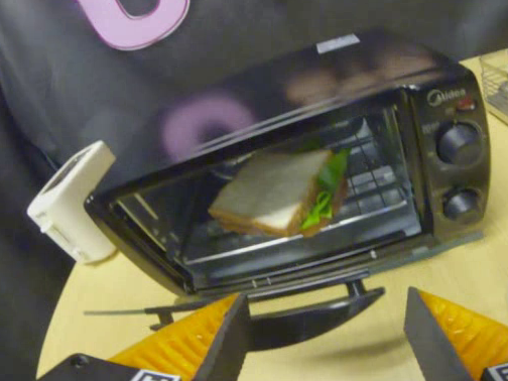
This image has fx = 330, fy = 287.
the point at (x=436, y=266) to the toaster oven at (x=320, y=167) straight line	6 inches
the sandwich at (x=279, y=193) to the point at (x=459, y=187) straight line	6 inches
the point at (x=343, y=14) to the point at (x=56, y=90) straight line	29 inches
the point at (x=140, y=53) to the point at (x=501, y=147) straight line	29 inches
